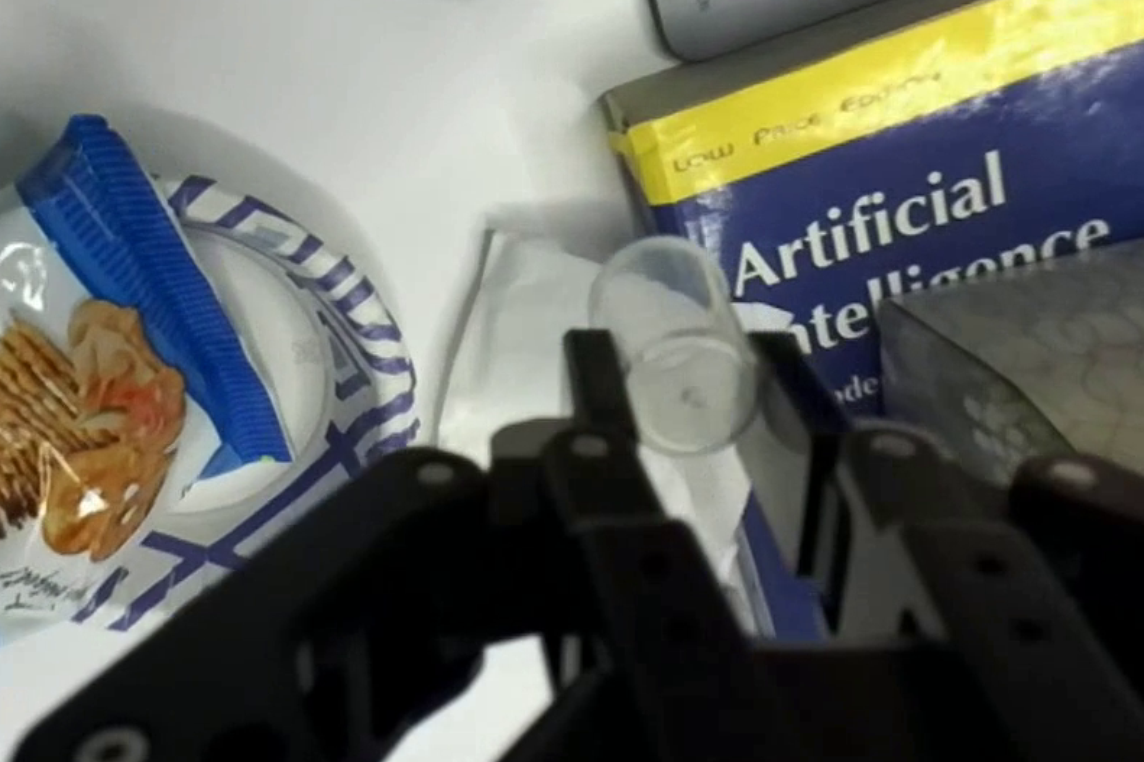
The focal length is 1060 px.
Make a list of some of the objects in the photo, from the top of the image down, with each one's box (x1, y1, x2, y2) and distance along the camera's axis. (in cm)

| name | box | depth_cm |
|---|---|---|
| paper plate | [75, 176, 421, 629] | 33.7 |
| white napkin | [438, 231, 751, 583] | 34.0 |

